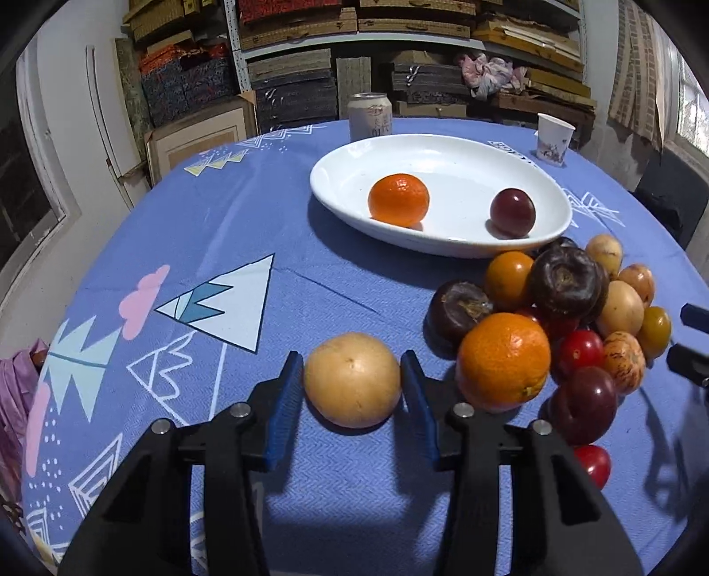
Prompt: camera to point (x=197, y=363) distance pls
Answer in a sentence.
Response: From where the picture was taken, point (x=197, y=363) is about 5.9 in away.

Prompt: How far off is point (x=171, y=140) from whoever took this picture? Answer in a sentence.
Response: Relative to the camera, point (x=171, y=140) sits at a depth of 39.2 in.

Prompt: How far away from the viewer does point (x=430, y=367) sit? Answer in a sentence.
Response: The range from the camera to point (x=430, y=367) is 5.4 in.

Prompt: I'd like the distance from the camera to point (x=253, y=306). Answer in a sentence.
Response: Measured from the camera, point (x=253, y=306) is 7.0 in away.

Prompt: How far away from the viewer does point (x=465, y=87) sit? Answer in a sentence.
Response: As far as I can tell, point (x=465, y=87) is 38.1 in from the camera.

